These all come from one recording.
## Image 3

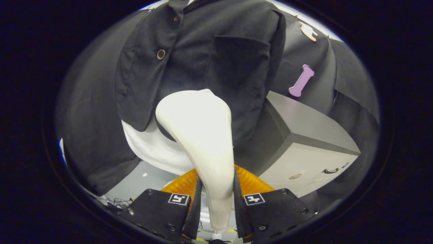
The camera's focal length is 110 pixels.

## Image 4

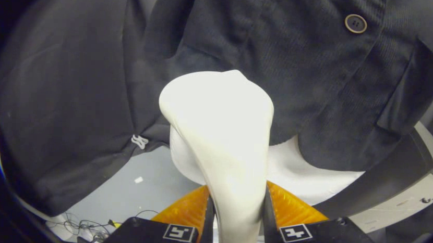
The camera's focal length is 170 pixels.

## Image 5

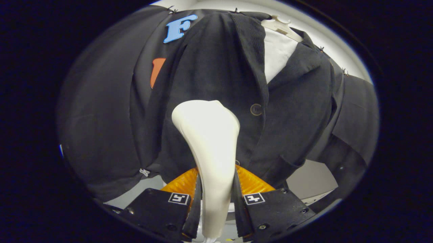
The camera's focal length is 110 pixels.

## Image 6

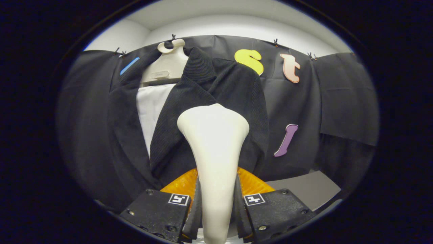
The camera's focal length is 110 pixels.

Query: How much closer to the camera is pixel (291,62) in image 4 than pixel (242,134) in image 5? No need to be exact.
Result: 5cm.
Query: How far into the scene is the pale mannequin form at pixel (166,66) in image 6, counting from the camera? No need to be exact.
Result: 18cm.
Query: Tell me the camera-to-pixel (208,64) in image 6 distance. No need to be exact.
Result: 17cm.
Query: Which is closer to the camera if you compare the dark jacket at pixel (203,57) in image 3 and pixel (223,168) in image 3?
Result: Pixel (223,168) in image 3.
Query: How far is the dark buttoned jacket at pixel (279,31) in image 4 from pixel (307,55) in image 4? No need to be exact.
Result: 3cm.
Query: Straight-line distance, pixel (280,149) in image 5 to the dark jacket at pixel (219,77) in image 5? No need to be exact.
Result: 18cm.
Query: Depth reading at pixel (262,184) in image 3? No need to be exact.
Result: 9cm.
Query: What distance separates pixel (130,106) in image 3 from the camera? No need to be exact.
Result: 19cm.
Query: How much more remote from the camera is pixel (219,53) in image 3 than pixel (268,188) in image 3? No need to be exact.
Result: 6cm.
